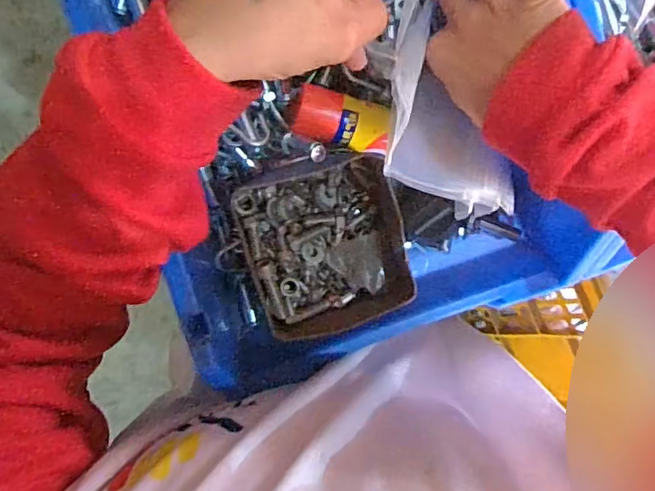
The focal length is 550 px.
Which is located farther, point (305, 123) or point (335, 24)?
point (305, 123)

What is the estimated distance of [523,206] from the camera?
0.482 metres

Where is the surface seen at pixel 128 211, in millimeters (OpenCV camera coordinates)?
(-100, -17, 274)

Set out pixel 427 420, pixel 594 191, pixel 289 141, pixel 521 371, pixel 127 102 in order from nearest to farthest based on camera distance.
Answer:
1. pixel 127 102
2. pixel 594 191
3. pixel 427 420
4. pixel 289 141
5. pixel 521 371

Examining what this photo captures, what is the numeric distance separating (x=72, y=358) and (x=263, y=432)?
0.427 feet

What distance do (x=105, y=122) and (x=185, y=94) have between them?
0.037 m

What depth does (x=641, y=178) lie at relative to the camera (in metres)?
0.292

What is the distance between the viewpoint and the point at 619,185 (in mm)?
299

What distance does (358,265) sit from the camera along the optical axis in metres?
0.419

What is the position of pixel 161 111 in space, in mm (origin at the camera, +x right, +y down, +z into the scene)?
(-75, -61, 248)

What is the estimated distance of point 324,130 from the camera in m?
0.410

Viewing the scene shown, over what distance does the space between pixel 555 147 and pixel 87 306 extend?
0.293 m

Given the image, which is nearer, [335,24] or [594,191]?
[335,24]

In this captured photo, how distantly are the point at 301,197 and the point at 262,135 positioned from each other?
0.058 m

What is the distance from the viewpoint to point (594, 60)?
307 millimetres

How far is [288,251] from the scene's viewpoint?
1.344ft

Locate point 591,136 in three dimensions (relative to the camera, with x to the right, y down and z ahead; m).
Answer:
(0.143, -0.059, 0.297)

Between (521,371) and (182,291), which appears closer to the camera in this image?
(182,291)

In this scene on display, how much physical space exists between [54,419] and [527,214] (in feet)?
1.282

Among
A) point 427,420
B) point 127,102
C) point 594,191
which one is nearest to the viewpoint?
point 127,102

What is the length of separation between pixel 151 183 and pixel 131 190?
1.1 centimetres

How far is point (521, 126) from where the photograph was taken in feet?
1.046

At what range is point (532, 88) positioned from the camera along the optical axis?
1.013 feet
